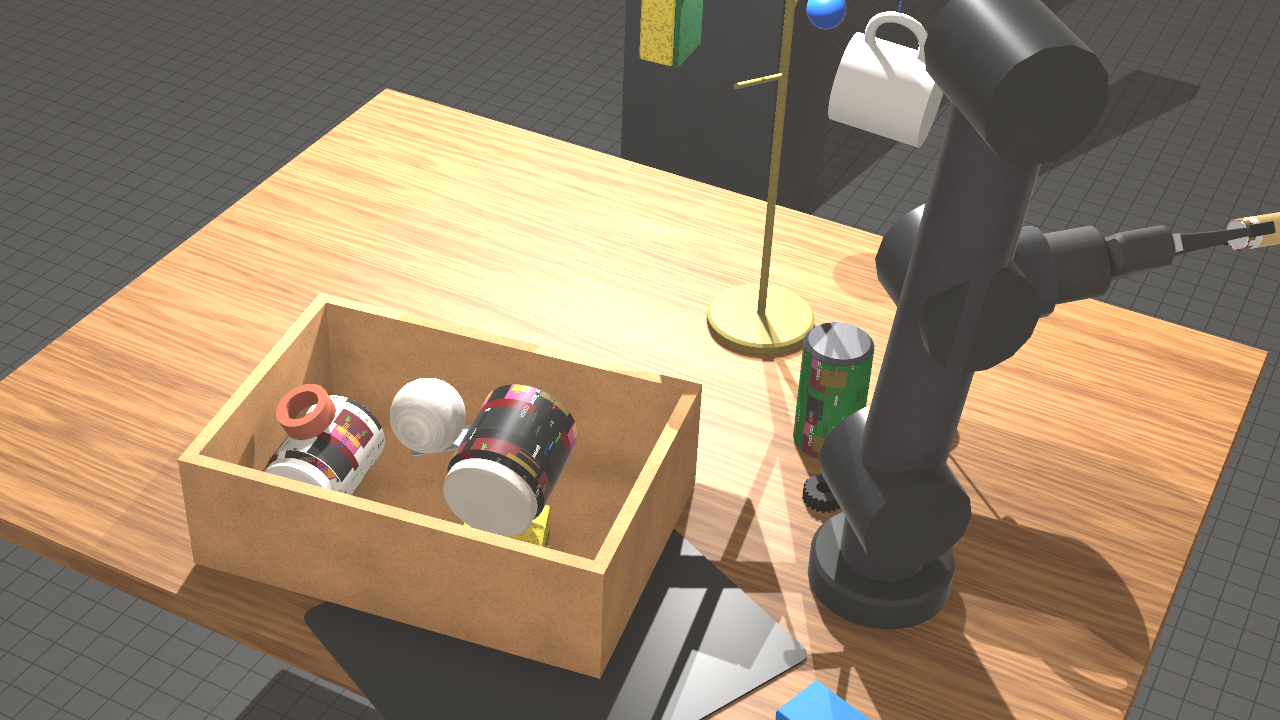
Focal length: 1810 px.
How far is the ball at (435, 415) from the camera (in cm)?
156.9
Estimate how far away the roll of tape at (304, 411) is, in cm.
157.5
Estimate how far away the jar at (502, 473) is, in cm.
152.6
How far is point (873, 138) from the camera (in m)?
3.81
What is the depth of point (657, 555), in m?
1.60
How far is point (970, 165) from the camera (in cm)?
132.1
